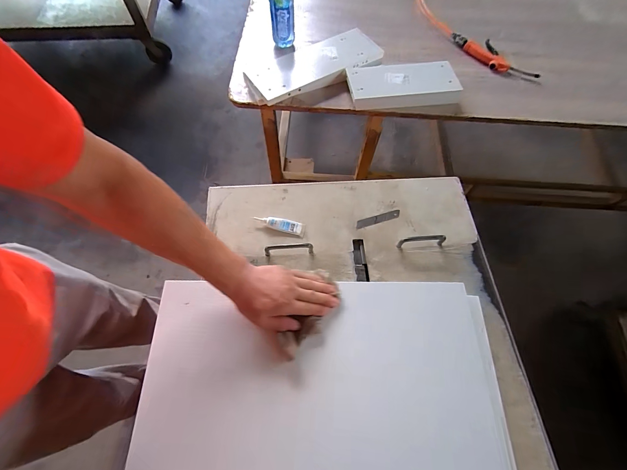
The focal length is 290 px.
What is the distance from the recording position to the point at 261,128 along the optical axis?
1815 millimetres

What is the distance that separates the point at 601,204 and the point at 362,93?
121.3cm

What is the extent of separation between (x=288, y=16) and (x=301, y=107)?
277 mm

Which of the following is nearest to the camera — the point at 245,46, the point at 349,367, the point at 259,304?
the point at 259,304

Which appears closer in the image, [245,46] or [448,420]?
[448,420]

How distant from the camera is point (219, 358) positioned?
0.48 meters

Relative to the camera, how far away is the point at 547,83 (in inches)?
34.08

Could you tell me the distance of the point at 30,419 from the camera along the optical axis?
0.52 m

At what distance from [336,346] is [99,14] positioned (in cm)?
243.4

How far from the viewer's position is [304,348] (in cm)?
49.1

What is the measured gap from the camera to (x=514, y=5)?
1.10 meters

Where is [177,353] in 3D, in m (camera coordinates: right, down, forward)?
(-0.216, 0.189, 0.465)

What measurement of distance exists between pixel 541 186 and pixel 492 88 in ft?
1.88

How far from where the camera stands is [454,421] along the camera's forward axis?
45.7 centimetres

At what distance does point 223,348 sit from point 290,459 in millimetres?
192

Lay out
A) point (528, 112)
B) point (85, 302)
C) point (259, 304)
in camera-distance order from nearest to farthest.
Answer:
1. point (259, 304)
2. point (85, 302)
3. point (528, 112)

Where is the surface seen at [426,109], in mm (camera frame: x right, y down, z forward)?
(314, -350, 811)

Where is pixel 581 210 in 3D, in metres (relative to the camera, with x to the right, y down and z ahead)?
(1.184, -0.109, 1.292)

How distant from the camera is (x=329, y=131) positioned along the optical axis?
5.517 feet

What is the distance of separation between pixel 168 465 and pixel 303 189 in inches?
20.68

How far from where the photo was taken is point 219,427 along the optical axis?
43.8cm

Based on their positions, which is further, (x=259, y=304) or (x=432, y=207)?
(x=432, y=207)

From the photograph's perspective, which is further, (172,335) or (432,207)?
(432,207)
